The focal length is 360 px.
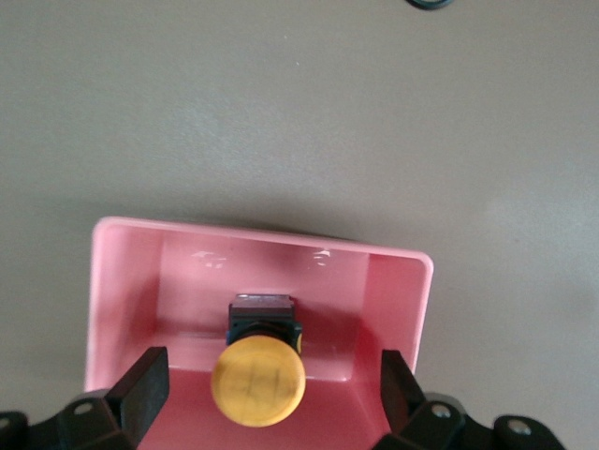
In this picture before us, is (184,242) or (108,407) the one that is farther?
(184,242)

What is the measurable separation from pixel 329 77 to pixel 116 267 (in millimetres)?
157

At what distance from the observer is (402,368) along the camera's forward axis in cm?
12.9

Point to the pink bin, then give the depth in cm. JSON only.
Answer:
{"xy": [187, 271], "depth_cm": 22.1}

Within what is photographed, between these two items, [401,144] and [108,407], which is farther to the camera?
[401,144]

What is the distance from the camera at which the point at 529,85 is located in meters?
0.229

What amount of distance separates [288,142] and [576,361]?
0.250 metres

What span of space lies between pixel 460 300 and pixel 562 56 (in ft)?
0.554

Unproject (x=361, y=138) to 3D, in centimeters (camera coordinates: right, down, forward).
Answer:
(3.7, -5.4, 22.2)

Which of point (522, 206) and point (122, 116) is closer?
point (122, 116)

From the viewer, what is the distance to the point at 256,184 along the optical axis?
22.0cm

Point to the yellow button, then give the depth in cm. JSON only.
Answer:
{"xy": [257, 382], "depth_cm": 14.9}

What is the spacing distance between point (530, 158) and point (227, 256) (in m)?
0.204

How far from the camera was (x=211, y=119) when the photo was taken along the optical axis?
0.213m

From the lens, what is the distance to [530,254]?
241 mm

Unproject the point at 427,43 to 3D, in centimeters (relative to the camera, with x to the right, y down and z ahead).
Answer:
(7.7, -11.2, 22.0)

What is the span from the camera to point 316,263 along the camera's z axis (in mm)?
228

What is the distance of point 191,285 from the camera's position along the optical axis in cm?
22.2

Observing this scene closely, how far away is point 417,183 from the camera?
229 millimetres
